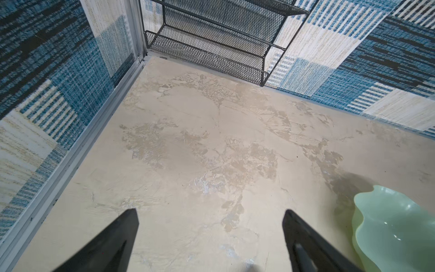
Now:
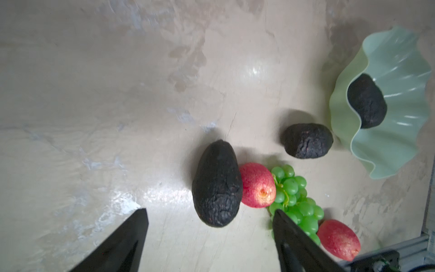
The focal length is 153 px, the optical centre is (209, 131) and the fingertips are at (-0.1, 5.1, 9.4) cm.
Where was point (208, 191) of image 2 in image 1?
out of view
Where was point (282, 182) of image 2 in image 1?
out of view
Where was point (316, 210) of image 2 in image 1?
out of view
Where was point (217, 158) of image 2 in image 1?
out of view
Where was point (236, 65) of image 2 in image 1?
[265, 213]
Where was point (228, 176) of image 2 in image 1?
out of view
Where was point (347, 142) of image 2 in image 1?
out of view
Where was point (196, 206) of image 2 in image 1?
out of view
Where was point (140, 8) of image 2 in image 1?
[208, 182]
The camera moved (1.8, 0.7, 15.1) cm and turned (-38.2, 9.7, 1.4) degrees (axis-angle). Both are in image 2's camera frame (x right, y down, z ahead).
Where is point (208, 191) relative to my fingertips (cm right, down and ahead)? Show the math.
Match in image 1: out of view, so can't triangulate
Estimated depth ~ 16.2 cm
Right of the camera ~ -0.2 cm
Down from the camera ~ 5.9 cm
From the fingertips = (right, down, depth) - fingertips = (-0.2, 5.9, 16.2) - (-0.1, 5.1, 9.4) = (-0.1, 0.8, 6.8) cm
Between the fingers? no
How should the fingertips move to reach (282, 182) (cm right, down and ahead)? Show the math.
Match in image 1: out of view, so can't triangulate
Estimated depth ~ 22.9 cm
Right of the camera ~ 11.0 cm
Down from the camera ~ 7.2 cm
From the fingertips = (right, down, depth) - fingertips = (11.0, 7.2, 22.9) - (-0.1, 5.1, 9.4) = (11.1, 2.1, 13.5) cm
Between the fingers? no
